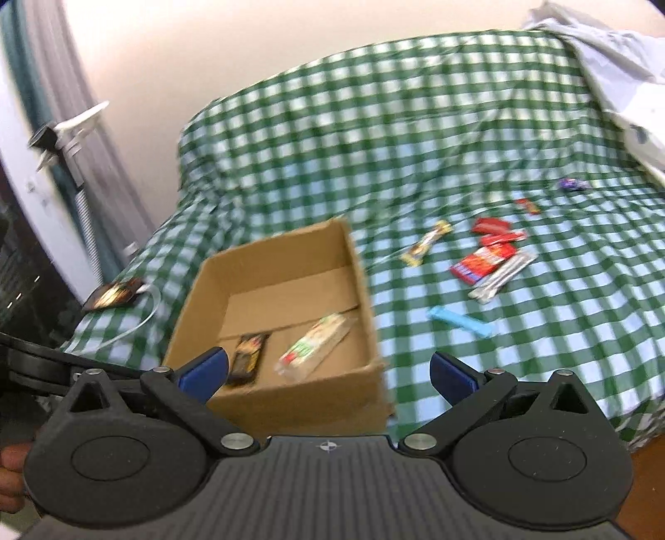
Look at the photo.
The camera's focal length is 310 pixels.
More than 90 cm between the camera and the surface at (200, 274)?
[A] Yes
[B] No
[B]
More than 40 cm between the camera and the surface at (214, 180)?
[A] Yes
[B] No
[A]
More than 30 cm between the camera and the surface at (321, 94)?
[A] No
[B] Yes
[B]
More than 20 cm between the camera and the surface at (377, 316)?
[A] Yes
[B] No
[A]
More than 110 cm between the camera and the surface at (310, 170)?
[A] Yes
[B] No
[B]
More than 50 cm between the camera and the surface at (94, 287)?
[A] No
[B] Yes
[B]
